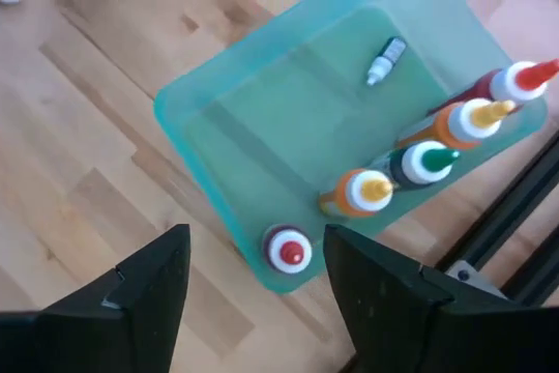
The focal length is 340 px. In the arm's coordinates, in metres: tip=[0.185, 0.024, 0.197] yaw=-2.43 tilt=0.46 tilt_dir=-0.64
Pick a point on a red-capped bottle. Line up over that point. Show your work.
Red-capped bottle: pixel (291, 249)
Where the gripper would land: (268, 223)
Error right in the image ~ 0.015 m
Error up in the image ~ -0.014 m
Image right, in the arm's axes = (cos(yaw), sin(yaw)) = (cos(-2.43), sin(-2.43)) = (-0.757, -0.653)
Image up, in the arm's axes = (-sin(yaw), cos(yaw)) = (0.653, -0.757)
Move = error right * image right + error up * image up = 0.015 * (-0.757, -0.653) + (-0.014) * (0.653, -0.757) = (-0.020, 0.001) m
Target = tip + move = (0.185, 0.024) + (-0.020, 0.001) = (0.165, 0.025) m
Length of the move = sqrt((-0.020)**2 + 0.001**2) = 0.02002 m
Lined up already (within 0.02 m)? 0.02002 >= 0.02, so no
